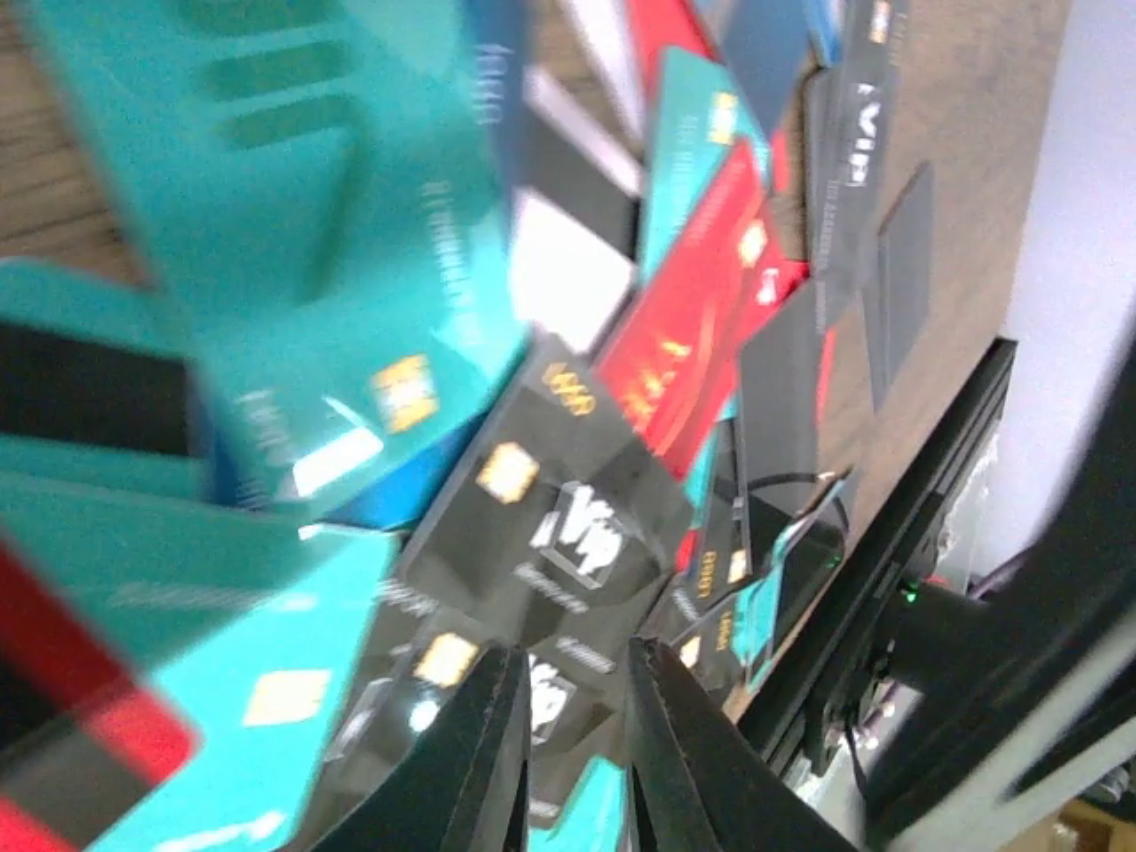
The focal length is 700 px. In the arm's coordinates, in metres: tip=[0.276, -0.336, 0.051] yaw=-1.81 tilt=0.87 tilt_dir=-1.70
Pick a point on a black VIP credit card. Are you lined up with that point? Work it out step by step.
Black VIP credit card: at (551, 536)
Spot straight below the gripper: (407, 587)
Error right in the picture ≈ 0.035 m
Error up in the picture ≈ -0.005 m, after correcting for the viewing angle (in raw pixels, the point is above the landing spot)
Picture right, in the arm's axes = (cos(yaw), sin(yaw)) = (cos(-1.81), sin(-1.81)) = (-0.237, -0.972)
Picture up, in the arm's axes = (-sin(yaw), cos(yaw)) = (0.972, -0.237)
Move = error right * picture right + error up * picture up = 0.035 * (-0.237, -0.972) + (-0.005) * (0.972, -0.237) = (-0.013, -0.033) m
Target = tip + move = (0.276, -0.336) + (-0.013, -0.033) = (0.263, -0.369) m
Distance to move = sqrt((-0.013)^2 + (-0.033)^2) = 0.035 m
Lined up (within 0.02 m)? 0.035 >= 0.02, so no
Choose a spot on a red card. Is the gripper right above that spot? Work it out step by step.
Red card: at (680, 332)
Spot straight below the gripper: (407, 587)
Error right in the picture ≈ 0.081 m
Error up in the picture ≈ 0.030 m
Picture right, in the arm's axes = (cos(yaw), sin(yaw)) = (cos(-1.81), sin(-1.81)) = (-0.237, -0.972)
Picture up, in the arm's axes = (-sin(yaw), cos(yaw)) = (0.972, -0.237)
Move = error right * picture right + error up * picture up = 0.081 * (-0.237, -0.972) + 0.030 * (0.972, -0.237) = (0.010, -0.086) m
Target = tip + move = (0.276, -0.336) + (0.010, -0.086) = (0.286, -0.422) m
Distance to move = sqrt(0.010^2 + (-0.086)^2) = 0.087 m
Lined up (within 0.02 m)? 0.087 >= 0.02, so no
